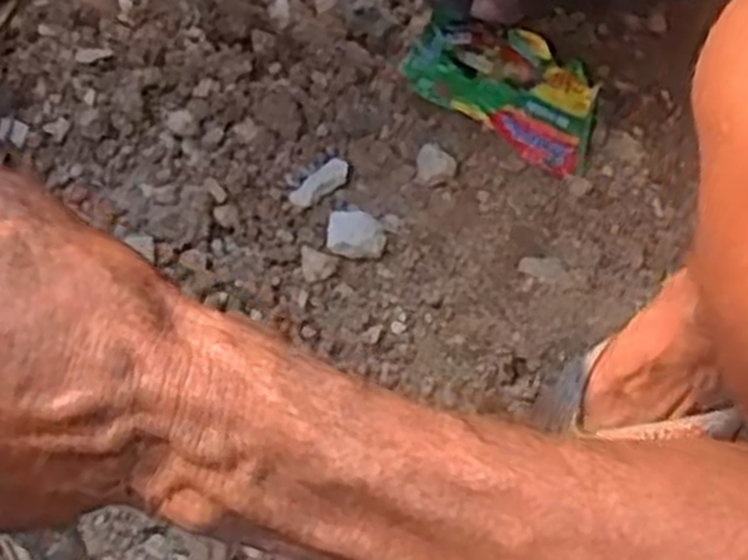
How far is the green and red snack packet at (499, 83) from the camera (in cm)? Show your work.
Edges: (420, 31), (591, 134)
Physical size: about 14.1 cm
Apparent size = sqrt((591 - 420)^2 + (134 - 31)^2) = 200 px
Focal length: about 1000 px
Distance = focal length * physical size / apparent size = 1000 * 14.1 / 200 = 70.5 cm
